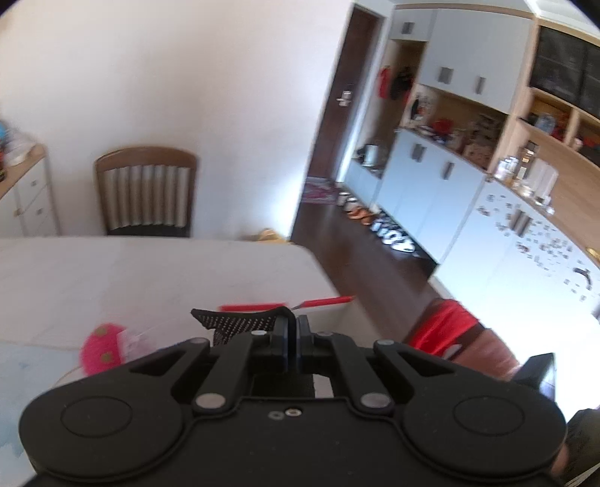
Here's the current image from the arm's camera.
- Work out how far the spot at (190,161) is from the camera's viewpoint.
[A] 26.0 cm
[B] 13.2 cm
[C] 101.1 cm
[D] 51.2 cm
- [C]
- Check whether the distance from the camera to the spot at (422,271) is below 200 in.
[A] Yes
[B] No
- [A]
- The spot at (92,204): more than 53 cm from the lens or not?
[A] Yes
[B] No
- [A]
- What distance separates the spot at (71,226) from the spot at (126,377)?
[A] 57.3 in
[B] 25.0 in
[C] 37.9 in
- [A]
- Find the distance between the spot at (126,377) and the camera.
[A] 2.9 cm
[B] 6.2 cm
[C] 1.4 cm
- [B]
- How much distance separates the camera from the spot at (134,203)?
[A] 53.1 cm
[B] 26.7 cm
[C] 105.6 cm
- [C]
